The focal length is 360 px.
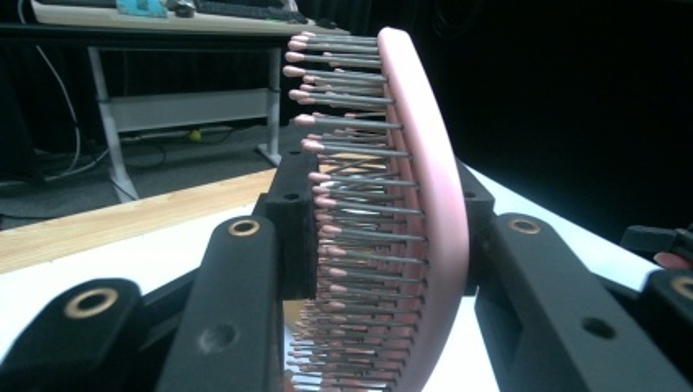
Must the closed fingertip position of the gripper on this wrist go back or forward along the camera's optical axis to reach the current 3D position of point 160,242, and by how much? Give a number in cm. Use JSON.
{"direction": "forward", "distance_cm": 27.4}

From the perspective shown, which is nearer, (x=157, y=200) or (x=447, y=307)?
(x=447, y=307)

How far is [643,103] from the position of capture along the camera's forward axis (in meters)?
0.958

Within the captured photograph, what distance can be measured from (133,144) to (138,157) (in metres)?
0.156

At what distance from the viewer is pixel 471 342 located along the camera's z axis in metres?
0.334

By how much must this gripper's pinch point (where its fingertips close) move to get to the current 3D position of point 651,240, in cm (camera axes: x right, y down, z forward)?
(29.3, 4.8, 23.7)

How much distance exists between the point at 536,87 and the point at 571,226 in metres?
0.820

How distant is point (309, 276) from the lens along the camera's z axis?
0.086 metres

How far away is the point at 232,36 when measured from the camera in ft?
3.468

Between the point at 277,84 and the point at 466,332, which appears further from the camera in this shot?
the point at 277,84

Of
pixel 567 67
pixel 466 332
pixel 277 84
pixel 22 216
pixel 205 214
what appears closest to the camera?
pixel 466 332

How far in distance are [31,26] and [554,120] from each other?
56.00 inches

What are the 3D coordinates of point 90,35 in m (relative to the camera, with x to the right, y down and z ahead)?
(-0.612, -0.386, 0.840)

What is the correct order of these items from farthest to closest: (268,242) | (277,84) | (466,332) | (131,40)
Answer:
(277,84), (131,40), (466,332), (268,242)

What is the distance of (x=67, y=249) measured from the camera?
37.1cm

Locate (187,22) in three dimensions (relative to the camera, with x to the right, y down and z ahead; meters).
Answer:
(-0.505, -0.552, 1.112)

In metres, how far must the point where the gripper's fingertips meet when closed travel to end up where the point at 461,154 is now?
1.452

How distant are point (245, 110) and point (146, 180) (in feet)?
1.904

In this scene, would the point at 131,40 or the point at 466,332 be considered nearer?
the point at 466,332

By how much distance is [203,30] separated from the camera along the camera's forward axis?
3.359 feet

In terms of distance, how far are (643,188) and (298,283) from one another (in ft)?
4.084

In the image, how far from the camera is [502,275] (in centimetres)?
7.1

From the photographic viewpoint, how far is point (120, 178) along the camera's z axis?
4.951ft

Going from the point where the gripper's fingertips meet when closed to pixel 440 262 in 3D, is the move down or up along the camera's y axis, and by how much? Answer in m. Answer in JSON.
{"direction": "down", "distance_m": 0.019}

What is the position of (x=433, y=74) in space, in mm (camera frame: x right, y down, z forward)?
(375, -529, 1530)

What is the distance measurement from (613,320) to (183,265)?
14.73 inches

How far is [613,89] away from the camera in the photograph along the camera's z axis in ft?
3.299
